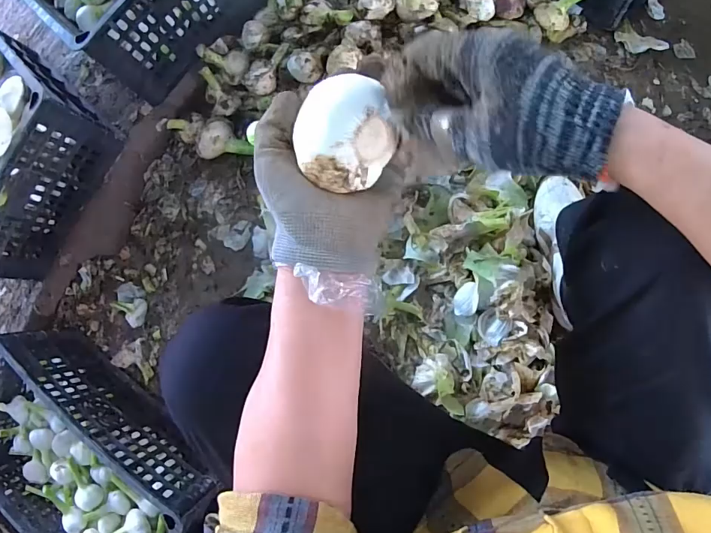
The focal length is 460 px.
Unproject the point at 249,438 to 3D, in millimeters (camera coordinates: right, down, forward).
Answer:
(-71, 109, 280)

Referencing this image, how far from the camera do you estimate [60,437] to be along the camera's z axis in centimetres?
64.3

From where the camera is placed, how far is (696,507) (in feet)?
0.581

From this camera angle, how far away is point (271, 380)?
28.1cm

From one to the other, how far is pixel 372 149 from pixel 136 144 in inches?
24.63

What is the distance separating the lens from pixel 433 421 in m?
0.405

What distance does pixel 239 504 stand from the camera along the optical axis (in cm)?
25.2

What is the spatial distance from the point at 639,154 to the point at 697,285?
96 mm

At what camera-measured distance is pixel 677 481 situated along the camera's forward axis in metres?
0.277

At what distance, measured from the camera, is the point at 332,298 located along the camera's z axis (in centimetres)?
27.6

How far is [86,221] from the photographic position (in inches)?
29.00

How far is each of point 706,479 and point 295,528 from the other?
1.066 feet

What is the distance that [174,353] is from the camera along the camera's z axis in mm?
323

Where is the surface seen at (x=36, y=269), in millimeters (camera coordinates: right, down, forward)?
(-588, -11, 701)

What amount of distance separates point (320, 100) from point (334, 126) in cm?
2.0

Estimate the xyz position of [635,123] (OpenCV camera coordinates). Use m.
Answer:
(0.132, -0.073, 0.187)
